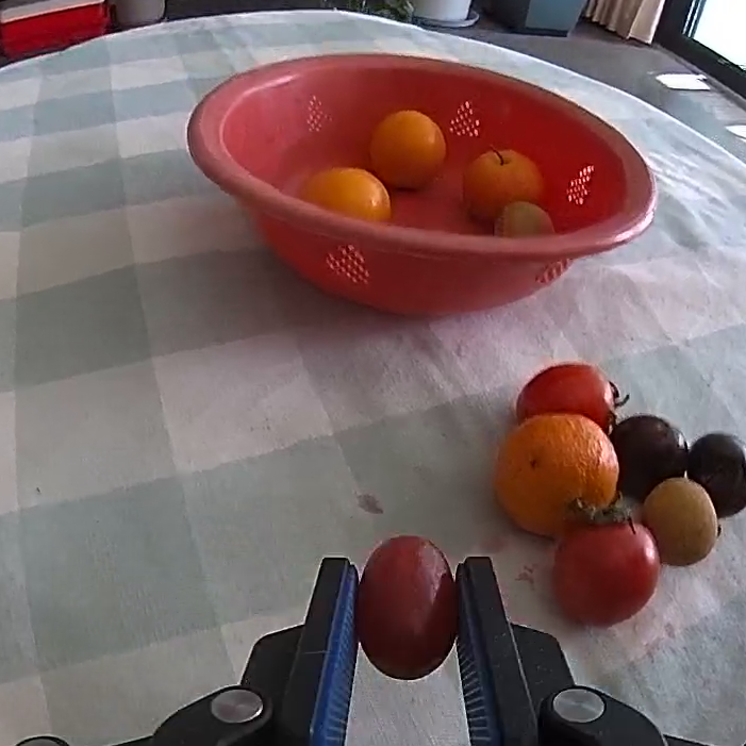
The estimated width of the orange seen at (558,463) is 42mm.
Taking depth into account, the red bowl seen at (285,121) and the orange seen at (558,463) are 236mm apart.
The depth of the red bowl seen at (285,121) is 322mm.
